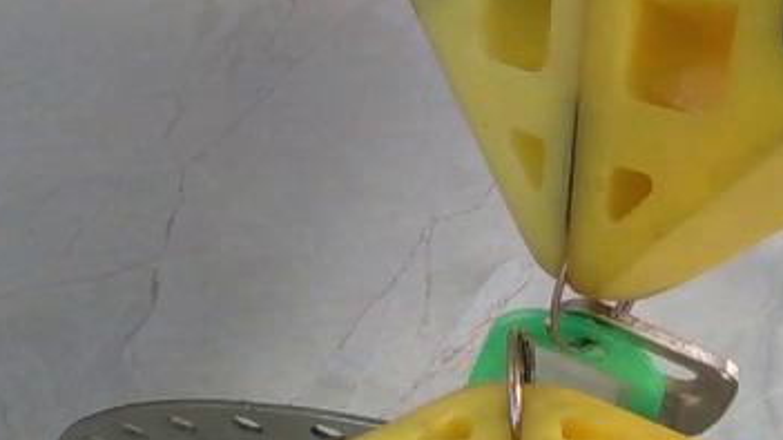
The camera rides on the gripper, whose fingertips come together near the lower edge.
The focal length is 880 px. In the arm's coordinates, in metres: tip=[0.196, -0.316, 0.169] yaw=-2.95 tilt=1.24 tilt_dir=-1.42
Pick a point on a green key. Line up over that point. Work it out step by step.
Green key: pixel (581, 362)
Where the gripper would land: below the picture
Gap right in the picture: about 0.007 m
Gap up in the picture: about 0.009 m
Picture right, in the arm's axes = (cos(yaw), sin(yaw)) = (cos(-2.95), sin(-2.95)) = (-0.982, -0.190)
Picture up, in the arm's axes = (-sin(yaw), cos(yaw)) = (0.190, -0.982)
Move = gap right * picture right + gap up * picture up = 0.007 * (-0.982, -0.190) + 0.009 * (0.190, -0.982) = (-0.005, -0.010) m
Goal = tip + move = (0.196, -0.316) + (-0.005, -0.010) = (0.191, -0.326) m
Distance to move = sqrt((-0.005)^2 + (-0.010)^2) = 0.011 m
Lined up already (within 0.02 m)? 0.011 < 0.02, so yes
